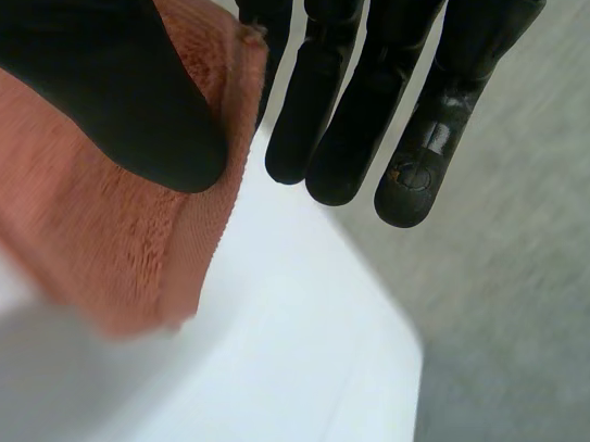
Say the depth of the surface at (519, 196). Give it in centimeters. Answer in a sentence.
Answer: The depth is 64.6 centimetres.
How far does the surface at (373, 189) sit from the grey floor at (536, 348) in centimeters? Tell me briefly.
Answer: ~35.6 centimetres
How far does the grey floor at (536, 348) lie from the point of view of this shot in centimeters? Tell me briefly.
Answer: Estimated at 69.3 centimetres.
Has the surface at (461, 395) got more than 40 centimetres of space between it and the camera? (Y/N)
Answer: Y
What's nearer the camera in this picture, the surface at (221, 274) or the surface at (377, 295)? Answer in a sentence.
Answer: The surface at (221, 274) sits closer.
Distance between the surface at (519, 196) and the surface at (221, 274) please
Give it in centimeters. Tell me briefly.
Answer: ~47.2 centimetres
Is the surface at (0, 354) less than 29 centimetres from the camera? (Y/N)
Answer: Y
